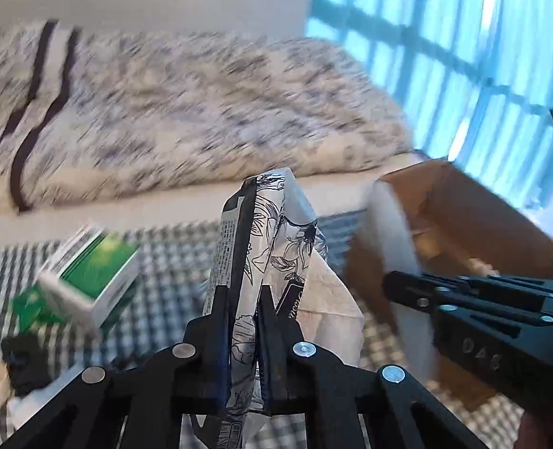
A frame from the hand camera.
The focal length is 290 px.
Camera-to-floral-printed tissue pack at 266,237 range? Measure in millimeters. Looks like 113 mm.
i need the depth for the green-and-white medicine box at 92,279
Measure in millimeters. 233 mm, roughly.
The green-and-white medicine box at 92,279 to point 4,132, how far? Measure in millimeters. About 510 mm apart.
